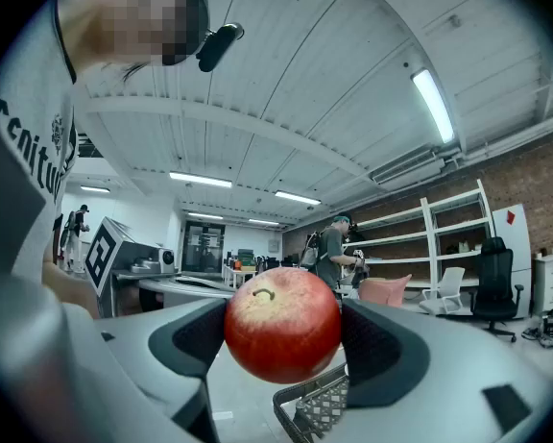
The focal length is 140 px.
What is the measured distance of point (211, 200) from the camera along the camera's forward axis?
166.87 inches

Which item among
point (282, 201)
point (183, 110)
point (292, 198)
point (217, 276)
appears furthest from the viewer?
point (217, 276)

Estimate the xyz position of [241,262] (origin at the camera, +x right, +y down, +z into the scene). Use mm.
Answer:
(-840, 977, 3346)

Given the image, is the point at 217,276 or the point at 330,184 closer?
the point at 330,184

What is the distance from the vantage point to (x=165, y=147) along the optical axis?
2.02 m

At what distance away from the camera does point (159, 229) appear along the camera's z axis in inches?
132.88

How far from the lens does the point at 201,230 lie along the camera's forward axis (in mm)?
5446

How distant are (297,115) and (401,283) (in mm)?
2316

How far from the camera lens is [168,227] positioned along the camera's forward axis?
138.73 inches

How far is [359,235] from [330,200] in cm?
141.0

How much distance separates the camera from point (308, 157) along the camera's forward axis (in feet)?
7.78

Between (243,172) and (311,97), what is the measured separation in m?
1.91

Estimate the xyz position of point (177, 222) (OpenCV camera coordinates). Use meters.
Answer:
(-3.226, 0.018, 4.263)

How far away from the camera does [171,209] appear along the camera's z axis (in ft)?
11.85

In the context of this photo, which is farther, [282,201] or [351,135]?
[282,201]

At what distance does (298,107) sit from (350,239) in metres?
2.74

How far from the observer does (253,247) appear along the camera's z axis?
5.74 m

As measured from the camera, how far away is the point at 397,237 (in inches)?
80.13

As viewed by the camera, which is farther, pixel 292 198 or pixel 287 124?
pixel 292 198

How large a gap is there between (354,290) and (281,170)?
2393mm

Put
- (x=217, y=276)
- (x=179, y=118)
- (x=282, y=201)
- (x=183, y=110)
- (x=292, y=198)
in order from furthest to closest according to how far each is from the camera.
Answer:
(x=217, y=276) → (x=282, y=201) → (x=292, y=198) → (x=179, y=118) → (x=183, y=110)

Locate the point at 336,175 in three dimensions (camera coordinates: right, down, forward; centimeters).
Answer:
(126.1, -98.8, 285.1)

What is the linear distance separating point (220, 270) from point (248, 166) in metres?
4.42
